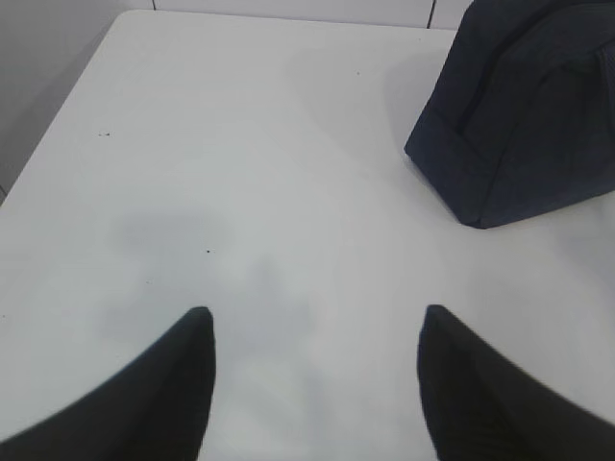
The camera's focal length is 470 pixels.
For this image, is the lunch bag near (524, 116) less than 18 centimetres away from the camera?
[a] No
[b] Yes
a
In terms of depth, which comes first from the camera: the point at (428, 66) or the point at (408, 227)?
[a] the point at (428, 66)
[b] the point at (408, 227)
b
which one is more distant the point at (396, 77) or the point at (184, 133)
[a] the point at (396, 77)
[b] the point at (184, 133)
a
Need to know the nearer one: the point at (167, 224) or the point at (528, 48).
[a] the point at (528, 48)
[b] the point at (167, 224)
a
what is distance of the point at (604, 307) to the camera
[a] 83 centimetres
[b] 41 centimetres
b
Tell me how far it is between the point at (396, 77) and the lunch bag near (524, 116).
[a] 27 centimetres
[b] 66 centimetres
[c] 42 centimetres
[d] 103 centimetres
a
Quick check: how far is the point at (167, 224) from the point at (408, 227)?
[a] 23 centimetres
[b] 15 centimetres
a
